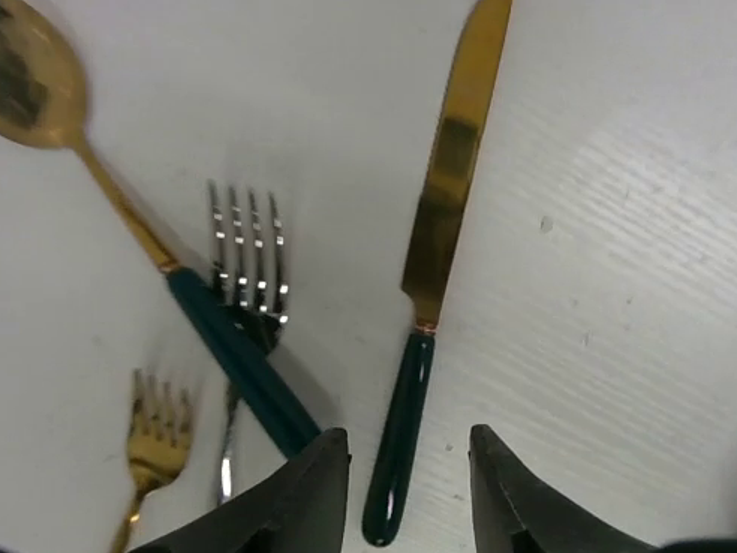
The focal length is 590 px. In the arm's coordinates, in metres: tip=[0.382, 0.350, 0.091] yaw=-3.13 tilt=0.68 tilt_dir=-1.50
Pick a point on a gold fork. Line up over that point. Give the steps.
Gold fork: at (162, 429)
Spot straight below the gripper: (423, 386)
Offset right in the picture ≈ -0.097 m
Offset up in the picture ≈ -0.018 m
Picture right, in the arm's axes = (cos(yaw), sin(yaw)) = (cos(-3.13), sin(-3.13)) = (-1.000, -0.012)
Picture up, in the arm's axes = (-sin(yaw), cos(yaw)) = (0.012, -1.000)
Move = offset right × picture right + offset up × picture up = -0.097 × (-1.000, -0.012) + (-0.018) × (0.012, -1.000) = (0.097, 0.019) m
New position = tip + move = (0.382, 0.350) + (0.097, 0.019) = (0.479, 0.369) m
Length of the move = √(0.097² + 0.019²) = 0.099 m
Already lined up (within 0.02 m)? 0.099 ≥ 0.02, so no
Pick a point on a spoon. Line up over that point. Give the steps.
Spoon: at (15, 74)
Spot straight below the gripper: (423, 386)
Offset right in the picture ≈ -0.123 m
Offset up in the picture ≈ 0.101 m
Picture right, in the arm's axes = (cos(yaw), sin(yaw)) = (cos(-3.13), sin(-3.13)) = (-1.000, -0.012)
Picture up, in the arm's axes = (-sin(yaw), cos(yaw)) = (0.012, -1.000)
Move = offset right × picture right + offset up × picture up = -0.123 × (-1.000, -0.012) + 0.101 × (0.012, -1.000) = (0.124, -0.100) m
New position = tip + move = (0.382, 0.350) + (0.124, -0.100) = (0.506, 0.250) m
Length of the move = √(0.124² + (-0.100)²) = 0.159 m
Already lined up (within 0.02 m)? 0.159 ≥ 0.02, so no
